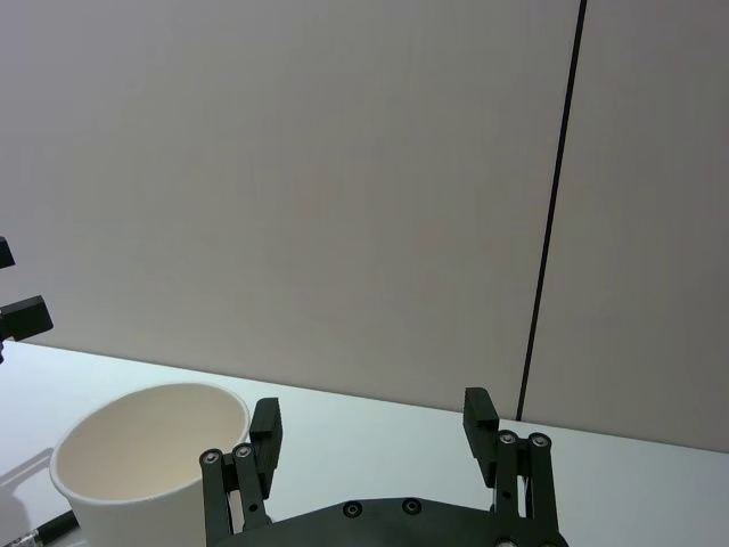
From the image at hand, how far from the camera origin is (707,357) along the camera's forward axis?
342 mm

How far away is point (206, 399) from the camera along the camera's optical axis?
256 mm

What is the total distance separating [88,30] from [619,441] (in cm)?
56.4

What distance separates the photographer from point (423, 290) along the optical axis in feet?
1.254

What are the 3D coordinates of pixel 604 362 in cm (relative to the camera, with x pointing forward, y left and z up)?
(36.5, -19.8, -7.3)

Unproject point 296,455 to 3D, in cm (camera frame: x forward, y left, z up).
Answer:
(36.6, 5.4, -14.9)

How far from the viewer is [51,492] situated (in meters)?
0.333

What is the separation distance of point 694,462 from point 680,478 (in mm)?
26

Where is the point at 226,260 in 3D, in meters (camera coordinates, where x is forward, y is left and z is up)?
(0.420, 0.128, 0.013)

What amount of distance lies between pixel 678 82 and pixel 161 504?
14.65 inches

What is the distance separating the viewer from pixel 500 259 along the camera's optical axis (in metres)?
0.355

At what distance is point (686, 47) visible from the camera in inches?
10.85

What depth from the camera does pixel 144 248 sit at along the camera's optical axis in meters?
0.440

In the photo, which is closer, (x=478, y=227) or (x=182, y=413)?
(x=182, y=413)

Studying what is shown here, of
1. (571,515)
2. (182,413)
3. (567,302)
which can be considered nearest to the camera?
(182,413)

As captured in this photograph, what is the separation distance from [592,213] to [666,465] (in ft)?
0.695

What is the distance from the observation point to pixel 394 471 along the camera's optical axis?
35.1 cm

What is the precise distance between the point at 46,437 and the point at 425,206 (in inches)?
14.88

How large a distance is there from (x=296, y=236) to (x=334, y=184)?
0.194 ft

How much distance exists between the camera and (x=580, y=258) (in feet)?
1.113

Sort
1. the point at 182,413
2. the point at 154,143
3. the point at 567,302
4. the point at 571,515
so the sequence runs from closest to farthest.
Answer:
the point at 182,413
the point at 571,515
the point at 567,302
the point at 154,143

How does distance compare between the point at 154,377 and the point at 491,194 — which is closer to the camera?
the point at 491,194

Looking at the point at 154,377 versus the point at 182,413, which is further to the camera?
the point at 154,377
